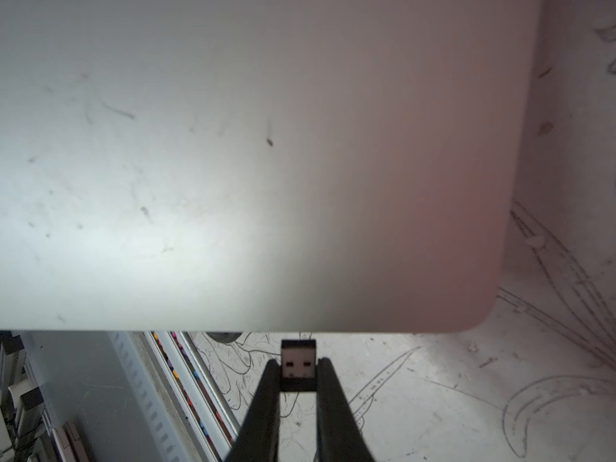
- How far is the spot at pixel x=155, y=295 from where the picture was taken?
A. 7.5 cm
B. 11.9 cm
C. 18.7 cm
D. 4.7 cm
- A.
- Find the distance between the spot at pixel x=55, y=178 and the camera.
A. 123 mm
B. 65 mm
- B.
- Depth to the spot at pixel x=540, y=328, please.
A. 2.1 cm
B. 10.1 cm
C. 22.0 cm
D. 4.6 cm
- B.
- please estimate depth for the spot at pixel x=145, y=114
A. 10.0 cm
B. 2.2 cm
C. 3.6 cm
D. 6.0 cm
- D.
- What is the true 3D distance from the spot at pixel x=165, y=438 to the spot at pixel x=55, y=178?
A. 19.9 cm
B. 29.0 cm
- B.
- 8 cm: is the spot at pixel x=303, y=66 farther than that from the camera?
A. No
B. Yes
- A.
